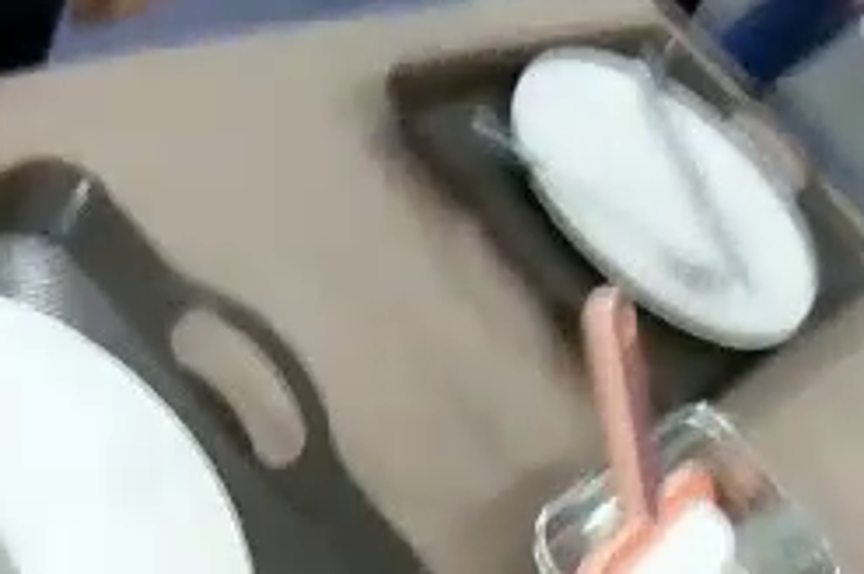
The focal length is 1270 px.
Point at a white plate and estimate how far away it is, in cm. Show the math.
Location: (585, 113)
Edges: (531, 66), (793, 328)
Apparent size = √((793 - 531)² + (328 - 66)²) = 371 px
Real size ≈ 26.0 cm
Distance from the camera = focal length × real size / apparent size = 1270 × 26.0 / 371 = 89.0 cm
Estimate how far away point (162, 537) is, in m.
0.488
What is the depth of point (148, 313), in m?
0.568
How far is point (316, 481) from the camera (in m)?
0.552
